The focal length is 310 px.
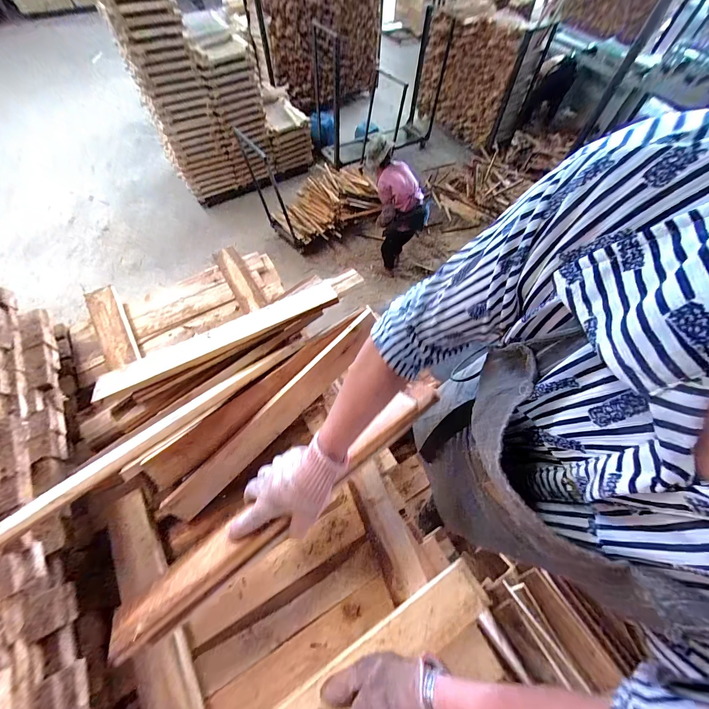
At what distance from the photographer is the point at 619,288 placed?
6.32 inches

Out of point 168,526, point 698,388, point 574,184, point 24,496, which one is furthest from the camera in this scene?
point 168,526

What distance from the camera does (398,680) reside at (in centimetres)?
36.8

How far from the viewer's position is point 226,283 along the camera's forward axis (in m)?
0.786

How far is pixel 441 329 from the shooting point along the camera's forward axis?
314 mm

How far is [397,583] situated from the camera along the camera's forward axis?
0.473m

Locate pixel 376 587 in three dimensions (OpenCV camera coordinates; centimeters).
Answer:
(3.6, 37.7, 49.7)

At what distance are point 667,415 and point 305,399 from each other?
0.524 metres

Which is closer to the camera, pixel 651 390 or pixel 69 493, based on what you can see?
pixel 651 390

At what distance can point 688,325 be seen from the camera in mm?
129

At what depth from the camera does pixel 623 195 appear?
16.5cm

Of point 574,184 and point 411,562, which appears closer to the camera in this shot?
point 574,184

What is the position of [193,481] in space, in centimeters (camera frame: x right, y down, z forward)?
(-27.6, 21.9, 52.8)

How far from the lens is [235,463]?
55.1 cm

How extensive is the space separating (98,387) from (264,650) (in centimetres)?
52.4

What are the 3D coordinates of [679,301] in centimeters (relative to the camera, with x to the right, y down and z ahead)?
(14.0, -2.3, 13.2)

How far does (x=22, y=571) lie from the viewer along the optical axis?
40.8cm

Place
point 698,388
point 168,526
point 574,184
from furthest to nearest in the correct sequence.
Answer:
1. point 168,526
2. point 574,184
3. point 698,388

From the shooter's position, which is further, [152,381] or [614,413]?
[152,381]

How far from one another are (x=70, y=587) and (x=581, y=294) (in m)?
0.728

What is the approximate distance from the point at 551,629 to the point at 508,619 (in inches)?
4.00

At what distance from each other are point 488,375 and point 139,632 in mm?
498

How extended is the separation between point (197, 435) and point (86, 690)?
0.339 m
